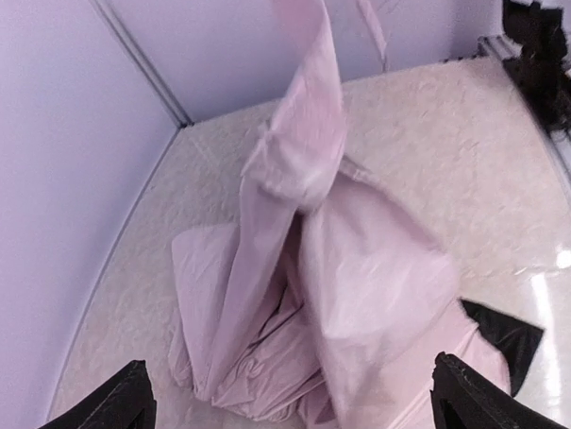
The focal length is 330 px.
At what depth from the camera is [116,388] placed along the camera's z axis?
74mm

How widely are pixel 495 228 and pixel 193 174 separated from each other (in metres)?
0.507

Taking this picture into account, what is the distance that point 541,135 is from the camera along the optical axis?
340mm

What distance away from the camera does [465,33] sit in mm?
540

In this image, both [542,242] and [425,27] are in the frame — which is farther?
[425,27]

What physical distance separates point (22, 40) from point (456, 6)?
0.828 metres

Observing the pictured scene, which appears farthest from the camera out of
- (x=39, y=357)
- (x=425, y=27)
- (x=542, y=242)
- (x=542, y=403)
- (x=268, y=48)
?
(x=268, y=48)

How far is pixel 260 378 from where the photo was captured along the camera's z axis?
0.281 meters

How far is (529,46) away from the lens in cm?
32.1

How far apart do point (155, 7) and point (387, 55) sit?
0.516m

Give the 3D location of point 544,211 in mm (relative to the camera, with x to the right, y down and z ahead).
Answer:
(278, -4, 284)

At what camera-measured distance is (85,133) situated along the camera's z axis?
0.570 m

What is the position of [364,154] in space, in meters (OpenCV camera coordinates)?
(0.111, -0.084, 0.452)

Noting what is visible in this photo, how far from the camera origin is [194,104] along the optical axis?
81.1cm

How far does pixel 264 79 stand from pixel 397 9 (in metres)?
0.336

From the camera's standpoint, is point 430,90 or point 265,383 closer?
point 265,383

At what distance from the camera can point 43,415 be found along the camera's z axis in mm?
390

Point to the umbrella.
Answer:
(362, 289)
